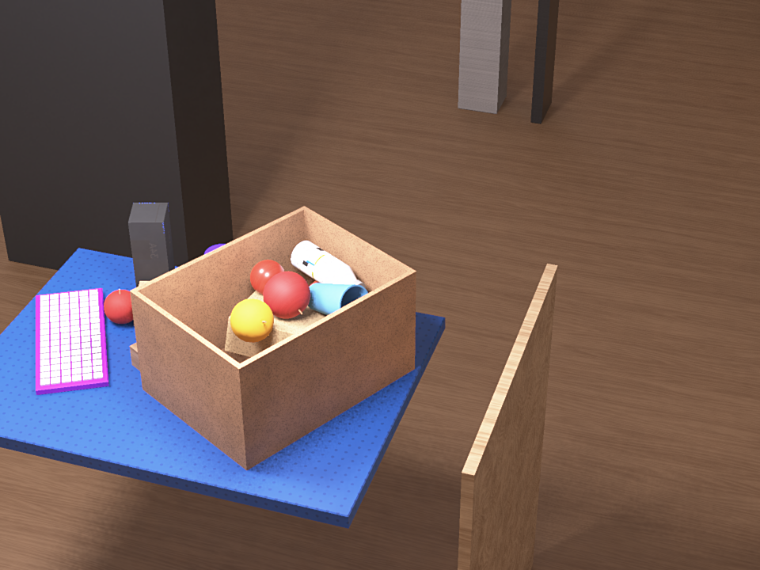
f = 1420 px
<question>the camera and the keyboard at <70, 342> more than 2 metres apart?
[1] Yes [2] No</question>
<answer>[1] Yes</answer>
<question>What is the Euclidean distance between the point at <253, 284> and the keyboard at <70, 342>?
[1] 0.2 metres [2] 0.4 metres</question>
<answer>[2] 0.4 metres</answer>
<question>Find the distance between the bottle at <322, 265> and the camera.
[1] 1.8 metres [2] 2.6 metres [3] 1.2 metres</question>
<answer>[2] 2.6 metres</answer>
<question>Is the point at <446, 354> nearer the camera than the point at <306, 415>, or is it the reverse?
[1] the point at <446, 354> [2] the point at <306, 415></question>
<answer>[2] the point at <306, 415></answer>
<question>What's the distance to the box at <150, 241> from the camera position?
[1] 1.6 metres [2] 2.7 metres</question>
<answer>[2] 2.7 metres</answer>
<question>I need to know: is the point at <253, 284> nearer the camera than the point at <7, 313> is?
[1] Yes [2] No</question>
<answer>[1] Yes</answer>
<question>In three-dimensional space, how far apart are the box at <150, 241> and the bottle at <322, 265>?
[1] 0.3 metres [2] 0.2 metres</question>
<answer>[1] 0.3 metres</answer>
